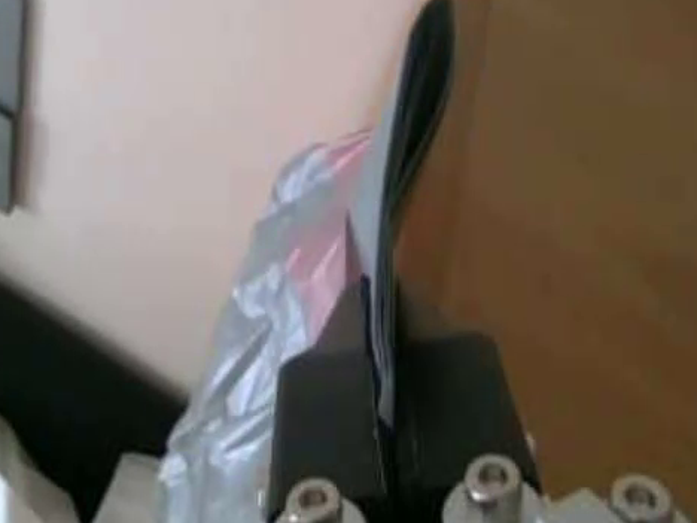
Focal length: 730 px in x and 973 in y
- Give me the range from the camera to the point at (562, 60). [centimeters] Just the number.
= 25.7
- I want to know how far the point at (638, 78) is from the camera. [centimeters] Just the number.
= 27.3
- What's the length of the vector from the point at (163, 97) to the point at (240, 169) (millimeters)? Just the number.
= 66
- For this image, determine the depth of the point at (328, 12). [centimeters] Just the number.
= 43.4
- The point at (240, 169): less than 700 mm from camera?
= Yes.
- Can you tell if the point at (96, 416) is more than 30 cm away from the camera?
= Yes.
